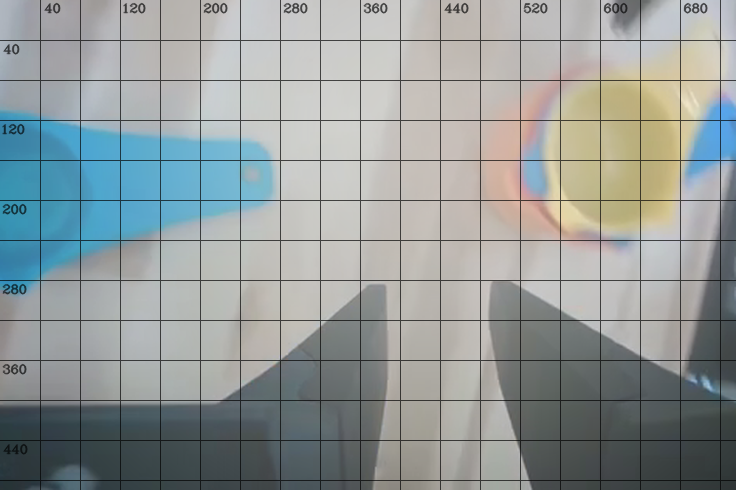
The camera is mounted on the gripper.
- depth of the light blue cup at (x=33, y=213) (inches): 8.0
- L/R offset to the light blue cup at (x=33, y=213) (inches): 6.2 to the left
